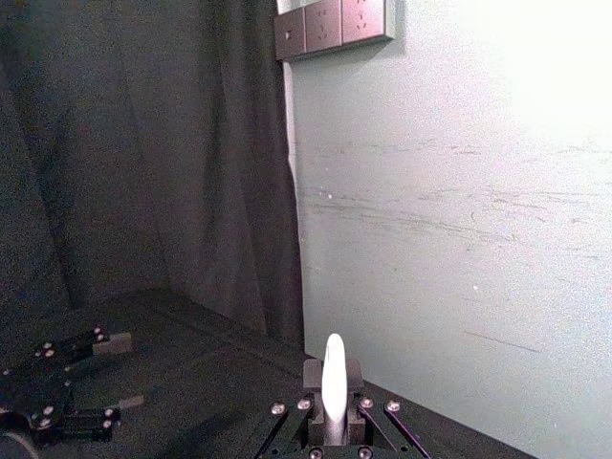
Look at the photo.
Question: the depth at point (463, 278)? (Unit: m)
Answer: 0.683 metres

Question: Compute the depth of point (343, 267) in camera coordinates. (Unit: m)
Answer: 0.858 metres

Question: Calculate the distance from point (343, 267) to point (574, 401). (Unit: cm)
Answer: 47.2 centimetres

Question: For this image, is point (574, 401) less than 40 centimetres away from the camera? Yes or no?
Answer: No

